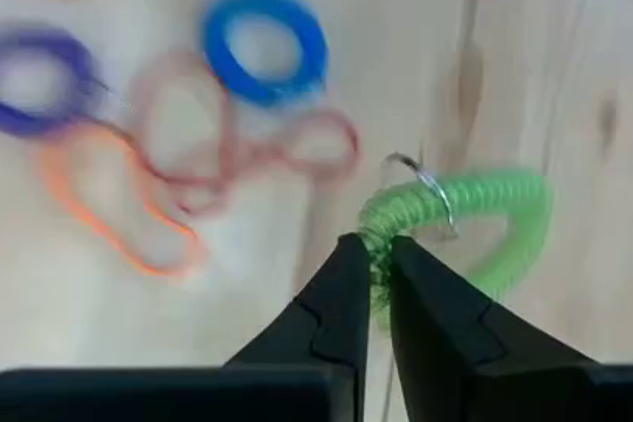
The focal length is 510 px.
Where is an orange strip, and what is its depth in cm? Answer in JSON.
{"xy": [87, 130], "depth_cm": 20.4}
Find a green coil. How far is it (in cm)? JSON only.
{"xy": [416, 206], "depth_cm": 12.5}
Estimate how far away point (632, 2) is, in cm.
23.9
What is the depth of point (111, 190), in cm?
20.2
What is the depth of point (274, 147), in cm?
21.1
